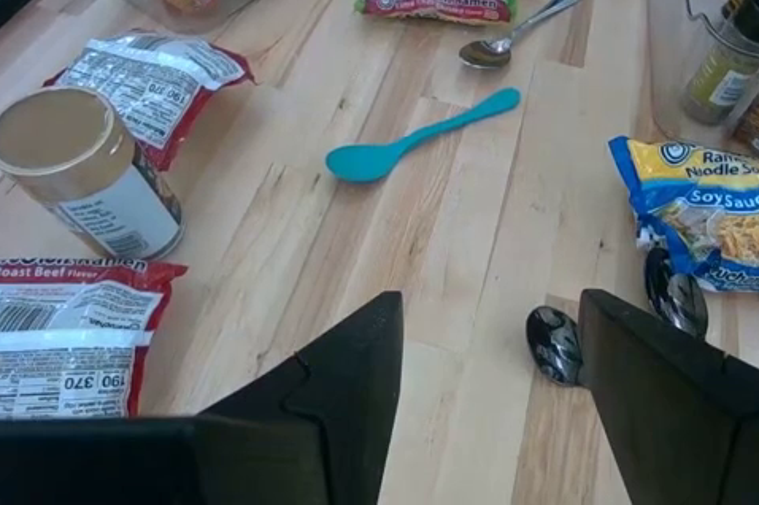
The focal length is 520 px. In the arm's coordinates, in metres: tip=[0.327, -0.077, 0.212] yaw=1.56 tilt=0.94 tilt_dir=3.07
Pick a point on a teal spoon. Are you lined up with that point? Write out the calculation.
Teal spoon: pixel (362, 162)
Spot straight below the gripper: (440, 471)
Gap right in the picture ~ -0.063 m
Gap up in the picture ~ 0.206 m
Picture right, in the arm's axes = (cos(yaw), sin(yaw)) = (cos(1.56), sin(1.56)) = (0.011, 1.000)
Picture up, in the arm's axes = (-sin(yaw), cos(yaw)) = (-1.000, 0.011)
Move = gap right * picture right + gap up * picture up = -0.063 * (0.011, 1.000) + 0.206 * (-1.000, 0.011) = (-0.207, -0.061) m
Target = tip + move = (0.327, -0.077) + (-0.207, -0.061) = (0.120, -0.138) m
Distance to move = sqrt((-0.207)**2 + (-0.061)**2) = 0.216 m
Lined up (within 0.02 m)? 0.216 >= 0.02, so no
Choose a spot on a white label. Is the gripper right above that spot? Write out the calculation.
White label: pixel (123, 216)
Spot straight below the gripper: (440, 471)
Gap right in the picture ~ -0.186 m
Gap up in the picture ~ 0.118 m
Picture right, in the arm's axes = (cos(yaw), sin(yaw)) = (cos(1.56), sin(1.56)) = (0.011, 1.000)
Picture up, in the arm's axes = (-sin(yaw), cos(yaw)) = (-1.000, 0.011)
Move = gap right * picture right + gap up * picture up = -0.186 * (0.011, 1.000) + 0.118 * (-1.000, 0.011) = (-0.120, -0.185) m
Target = tip + move = (0.327, -0.077) + (-0.120, -0.185) = (0.207, -0.262) m
Distance to move = sqrt((-0.120)**2 + (-0.185)**2) = 0.221 m
Lined up (within 0.02 m)? 0.221 >= 0.02, so no
